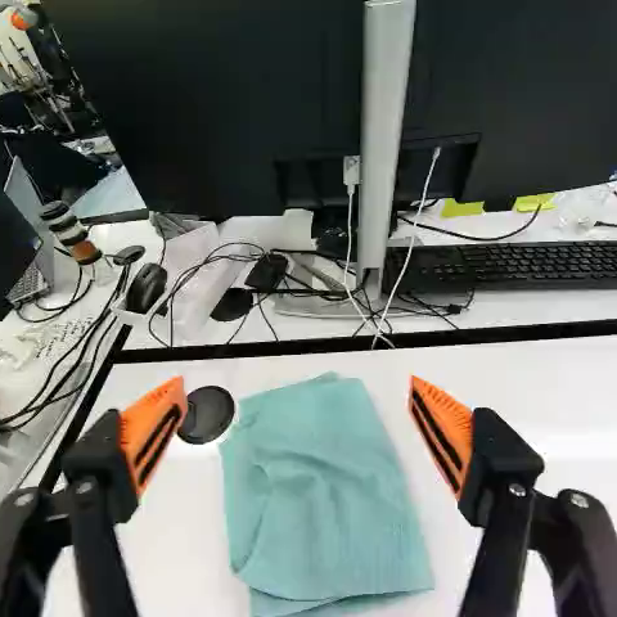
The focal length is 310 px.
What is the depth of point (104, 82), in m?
0.370
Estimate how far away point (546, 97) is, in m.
0.360
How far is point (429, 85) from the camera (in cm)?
35.0
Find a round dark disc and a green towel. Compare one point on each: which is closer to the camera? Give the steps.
Round dark disc: pixel (207, 420), depth ≈ 42.5 cm
Green towel: pixel (321, 521), depth ≈ 31.5 cm
Compare the depths: 31.5 < 42.5
Closer: green towel
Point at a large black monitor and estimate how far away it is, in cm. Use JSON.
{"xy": [226, 99], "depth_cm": 37.5}
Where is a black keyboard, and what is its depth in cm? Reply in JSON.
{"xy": [593, 264], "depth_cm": 49.9}
